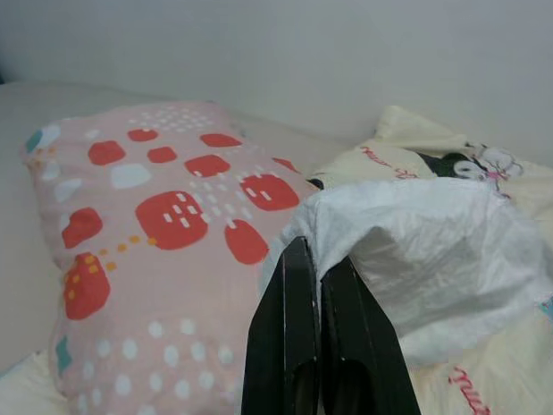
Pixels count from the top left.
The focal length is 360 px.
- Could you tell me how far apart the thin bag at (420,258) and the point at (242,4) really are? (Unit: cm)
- The segment joining the thin bag at (420,258) and the point at (242,4) has a length of 85.8 cm.
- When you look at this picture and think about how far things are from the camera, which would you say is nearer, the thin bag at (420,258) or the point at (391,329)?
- Comparing the thin bag at (420,258) and the point at (391,329), the smaller distance from the camera belongs to the point at (391,329).
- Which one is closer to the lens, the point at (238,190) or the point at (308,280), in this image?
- When the point at (238,190) and the point at (308,280) are compared by distance to the camera, the closer is the point at (308,280).
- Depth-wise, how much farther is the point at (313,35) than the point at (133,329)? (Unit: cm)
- The additional distance from the camera to the point at (313,35), beyond the point at (133,329), is 50.7 cm.
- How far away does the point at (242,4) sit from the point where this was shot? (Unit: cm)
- From where the picture was taken, the point at (242,4) is about 80.8 cm away.
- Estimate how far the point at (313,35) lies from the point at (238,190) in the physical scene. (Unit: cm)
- The straight-line distance between the point at (238,190) and the point at (313,35) is 54.4 cm.
